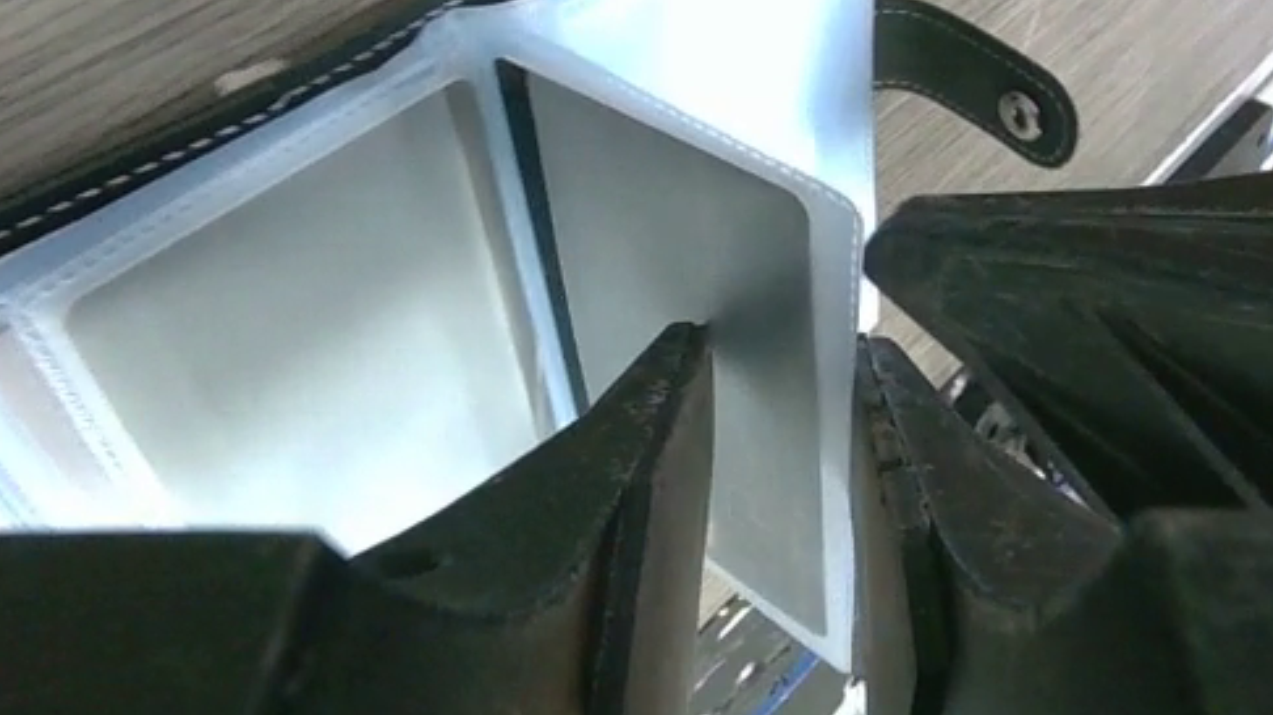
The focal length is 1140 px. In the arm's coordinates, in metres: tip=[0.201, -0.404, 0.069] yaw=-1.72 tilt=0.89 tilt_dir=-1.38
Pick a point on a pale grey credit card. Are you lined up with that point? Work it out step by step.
Pale grey credit card: pixel (666, 202)
Going straight down, the gripper lands at: (539, 208)
Error right in the picture ≈ -0.007 m (measured in the arm's xy plane; from this camera angle, the point appears right of the landing spot)
Error up in the picture ≈ 0.021 m
Picture right, in the arm's axes = (cos(yaw), sin(yaw)) = (cos(-1.72), sin(-1.72)) = (-0.149, -0.989)
Picture up, in the arm's axes = (-sin(yaw), cos(yaw)) = (0.989, -0.149)
Move = error right × picture right + error up × picture up = -0.007 × (-0.149, -0.989) + 0.021 × (0.989, -0.149) = (0.022, 0.004) m
Goal = tip + move = (0.201, -0.404) + (0.022, 0.004) = (0.223, -0.400) m
Distance to move = √(0.022² + 0.004²) = 0.022 m
Lined up (within 0.02 m)? 0.022 ≥ 0.02, so no
